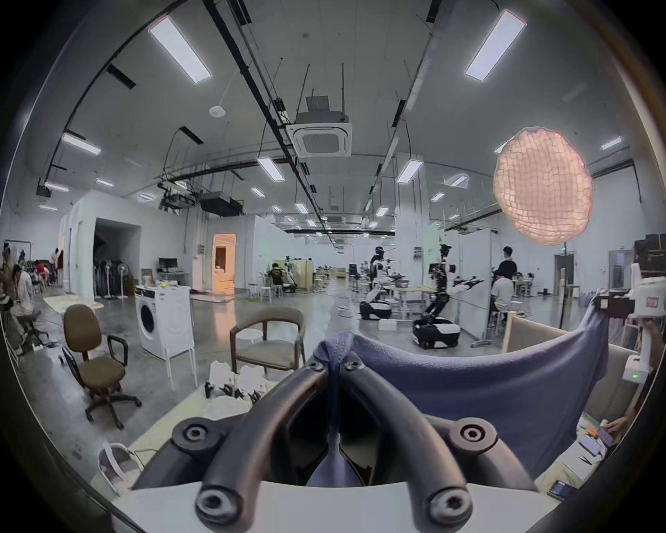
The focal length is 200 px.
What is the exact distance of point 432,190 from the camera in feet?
23.396

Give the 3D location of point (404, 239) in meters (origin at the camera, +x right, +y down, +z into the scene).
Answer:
(2.282, -0.892, 6.030)

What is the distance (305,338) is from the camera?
315.4cm

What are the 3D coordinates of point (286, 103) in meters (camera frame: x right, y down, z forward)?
(-1.207, -4.171, 3.774)

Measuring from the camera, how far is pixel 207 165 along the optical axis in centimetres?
589.0

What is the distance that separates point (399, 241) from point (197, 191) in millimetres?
7539

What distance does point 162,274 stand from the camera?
16.671ft

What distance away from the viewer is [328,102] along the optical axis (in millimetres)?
3820

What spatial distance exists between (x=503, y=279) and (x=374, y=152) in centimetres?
554.0

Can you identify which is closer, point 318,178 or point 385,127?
point 385,127

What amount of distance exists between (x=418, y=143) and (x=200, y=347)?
744.6 cm

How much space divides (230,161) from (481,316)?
27.549ft

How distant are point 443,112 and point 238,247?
7853 millimetres

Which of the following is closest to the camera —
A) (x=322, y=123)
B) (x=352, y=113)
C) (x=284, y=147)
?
(x=322, y=123)

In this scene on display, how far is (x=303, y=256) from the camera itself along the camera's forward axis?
25.945ft

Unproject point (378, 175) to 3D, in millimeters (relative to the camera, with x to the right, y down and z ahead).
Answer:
(1515, -3105, 6129)

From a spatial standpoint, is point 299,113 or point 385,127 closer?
point 299,113

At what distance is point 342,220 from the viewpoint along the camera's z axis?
839.9 centimetres

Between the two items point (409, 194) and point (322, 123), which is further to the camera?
point (409, 194)

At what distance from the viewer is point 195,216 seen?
6.137m

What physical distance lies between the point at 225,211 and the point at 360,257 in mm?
5624

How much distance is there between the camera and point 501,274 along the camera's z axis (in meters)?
2.757

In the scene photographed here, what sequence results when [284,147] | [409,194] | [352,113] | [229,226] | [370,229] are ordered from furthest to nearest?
[370,229], [229,226], [409,194], [352,113], [284,147]
